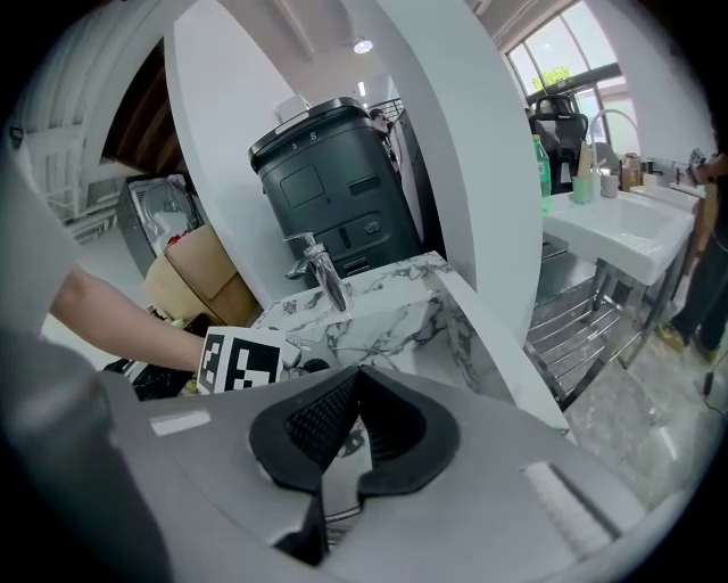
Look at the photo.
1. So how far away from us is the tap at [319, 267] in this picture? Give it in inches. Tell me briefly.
Along the camera's viewing axis, the tap at [319, 267] is 12.5 inches out.
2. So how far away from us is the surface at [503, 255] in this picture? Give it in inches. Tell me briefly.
Along the camera's viewing axis, the surface at [503, 255] is 13.8 inches out.
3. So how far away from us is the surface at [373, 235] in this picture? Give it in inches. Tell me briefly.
Along the camera's viewing axis, the surface at [373, 235] is 26.0 inches out.
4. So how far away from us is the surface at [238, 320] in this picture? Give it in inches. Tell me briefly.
Along the camera's viewing axis, the surface at [238, 320] is 26.0 inches out.
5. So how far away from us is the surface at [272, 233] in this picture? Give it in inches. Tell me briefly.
Along the camera's viewing axis, the surface at [272, 233] is 32.7 inches out.
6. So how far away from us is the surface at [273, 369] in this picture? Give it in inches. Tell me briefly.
Along the camera's viewing axis, the surface at [273, 369] is 5.7 inches out.
